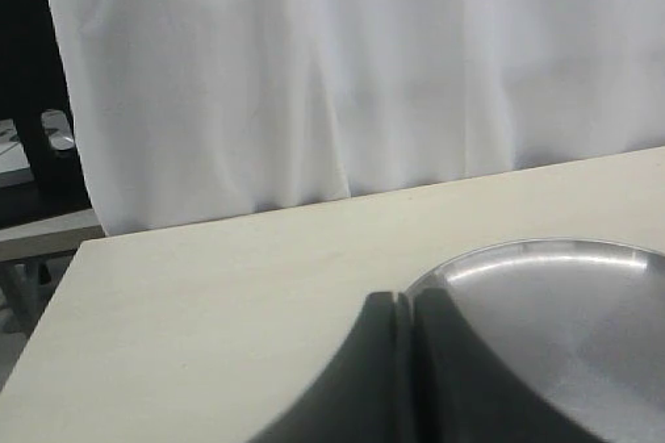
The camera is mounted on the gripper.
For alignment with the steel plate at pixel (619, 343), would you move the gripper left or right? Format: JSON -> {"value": "right"}
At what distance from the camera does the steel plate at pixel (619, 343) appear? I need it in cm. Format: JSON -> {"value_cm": 43}
